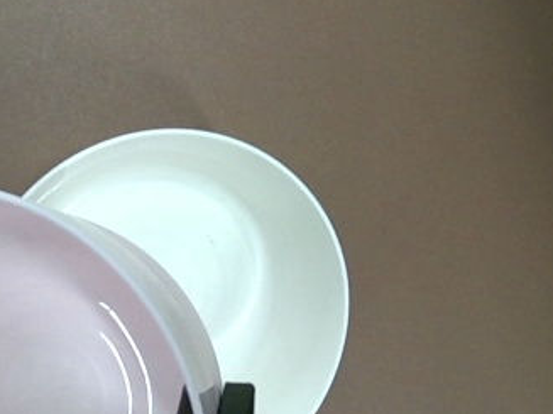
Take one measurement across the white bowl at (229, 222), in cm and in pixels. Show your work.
Actual span ≈ 10.9 cm
Opposite edges: (116, 138), (335, 372)
Span in the image = √((335 − 116)² + (372 − 138)²) = 320 px
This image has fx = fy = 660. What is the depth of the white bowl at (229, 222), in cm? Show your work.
Distance from the camera = focal length × actual span ÷ span in the image = 660 × 10.9 ÷ 320 = 22.5 cm
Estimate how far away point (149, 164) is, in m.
0.230
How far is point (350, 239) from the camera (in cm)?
27.6
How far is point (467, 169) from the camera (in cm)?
29.6
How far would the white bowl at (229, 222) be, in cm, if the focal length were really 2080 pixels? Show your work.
Distance from the camera = focal length × actual span ÷ span in the image = 2080 × 10.9 ÷ 320 = 70.8 cm
